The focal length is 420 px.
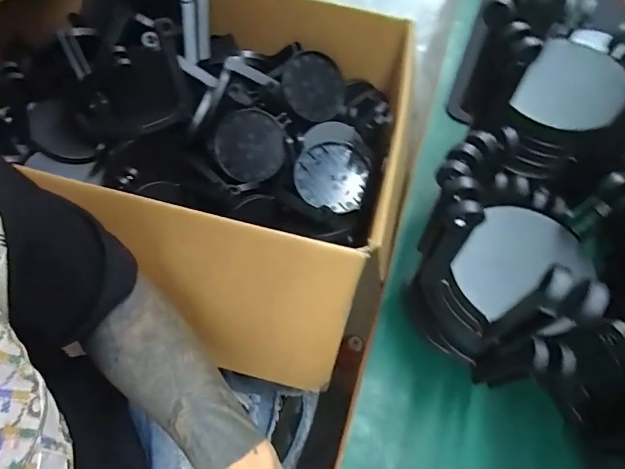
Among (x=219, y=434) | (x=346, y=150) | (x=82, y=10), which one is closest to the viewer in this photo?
(x=219, y=434)

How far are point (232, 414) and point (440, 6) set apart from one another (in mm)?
943

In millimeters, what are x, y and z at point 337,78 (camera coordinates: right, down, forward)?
(36, -234, 636)

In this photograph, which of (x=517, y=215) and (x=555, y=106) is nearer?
(x=517, y=215)

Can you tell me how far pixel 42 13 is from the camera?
62.4 cm

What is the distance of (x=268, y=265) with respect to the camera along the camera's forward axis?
1.323 ft

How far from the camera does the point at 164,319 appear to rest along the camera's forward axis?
35.9cm

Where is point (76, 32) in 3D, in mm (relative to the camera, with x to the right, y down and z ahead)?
(-301, -257, 529)

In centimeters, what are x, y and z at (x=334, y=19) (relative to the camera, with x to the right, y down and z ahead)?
(3.0, -30.0, 59.4)

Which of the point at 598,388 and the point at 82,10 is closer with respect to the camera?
the point at 598,388

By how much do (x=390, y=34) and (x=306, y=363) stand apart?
0.45 m

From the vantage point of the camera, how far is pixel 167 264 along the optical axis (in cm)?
40.1

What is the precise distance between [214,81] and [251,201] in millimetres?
183

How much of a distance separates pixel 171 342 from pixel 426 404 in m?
0.23

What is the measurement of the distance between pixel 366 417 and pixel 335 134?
0.36 m

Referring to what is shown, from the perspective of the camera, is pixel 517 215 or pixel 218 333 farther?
pixel 218 333

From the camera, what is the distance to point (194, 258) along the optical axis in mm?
397

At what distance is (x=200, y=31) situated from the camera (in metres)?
0.64

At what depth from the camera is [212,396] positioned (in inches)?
13.48

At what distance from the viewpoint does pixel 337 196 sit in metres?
0.55

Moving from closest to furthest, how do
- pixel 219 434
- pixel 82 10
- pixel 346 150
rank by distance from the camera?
pixel 219 434
pixel 346 150
pixel 82 10

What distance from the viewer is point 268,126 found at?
597mm

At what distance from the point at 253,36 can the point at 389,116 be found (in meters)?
0.29
